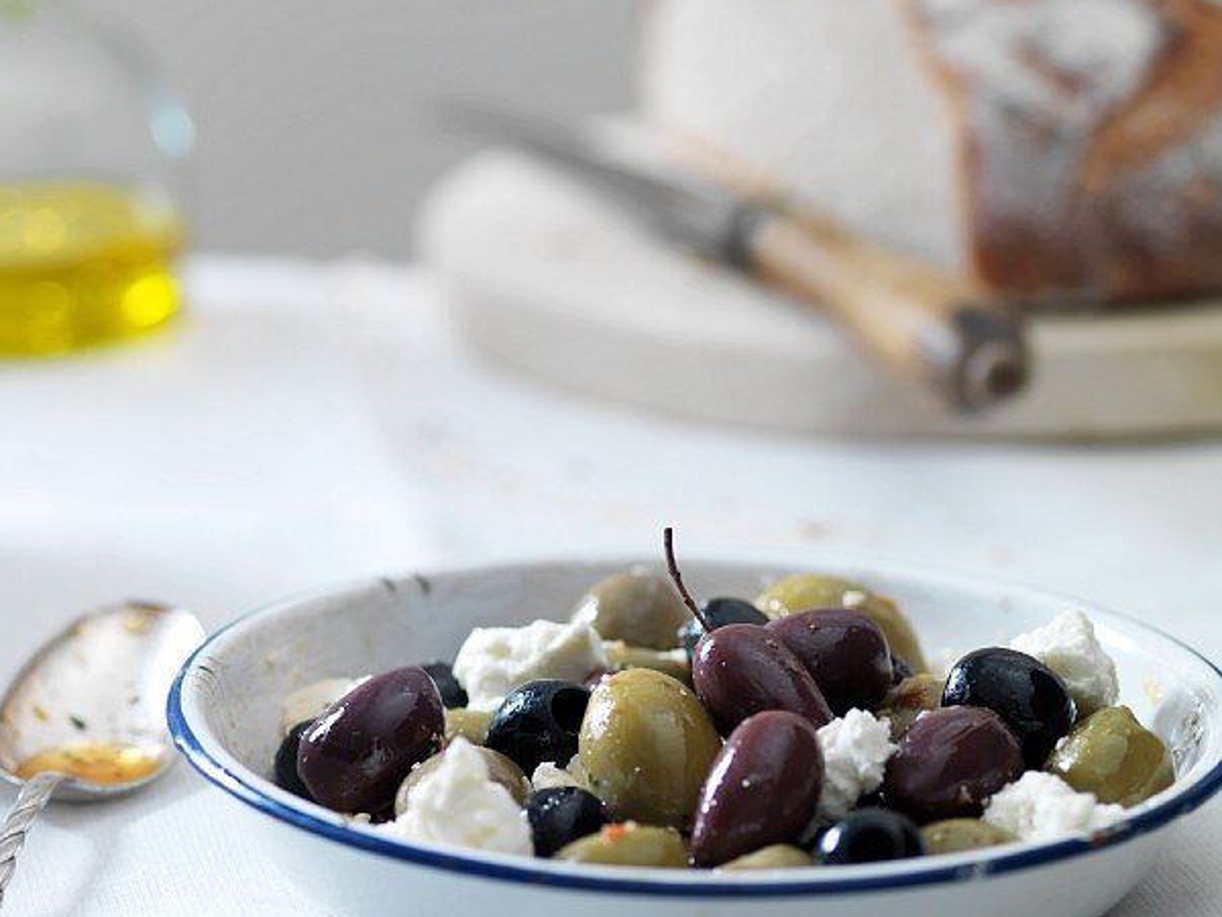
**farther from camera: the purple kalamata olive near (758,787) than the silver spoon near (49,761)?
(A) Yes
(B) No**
B

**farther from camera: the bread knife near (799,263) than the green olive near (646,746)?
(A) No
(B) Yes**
B

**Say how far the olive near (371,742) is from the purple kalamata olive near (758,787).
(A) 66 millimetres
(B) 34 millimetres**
A

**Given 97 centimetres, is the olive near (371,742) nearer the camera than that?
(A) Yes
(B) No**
A

